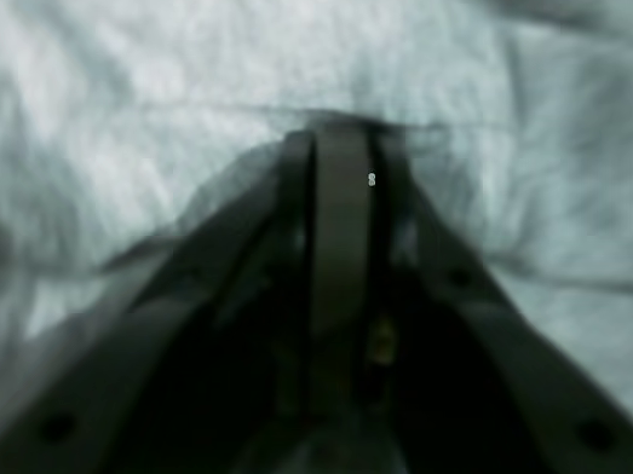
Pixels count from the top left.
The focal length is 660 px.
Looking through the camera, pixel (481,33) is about 12.2cm away.
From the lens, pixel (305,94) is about 11.8cm away.
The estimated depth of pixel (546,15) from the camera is 12.9cm.
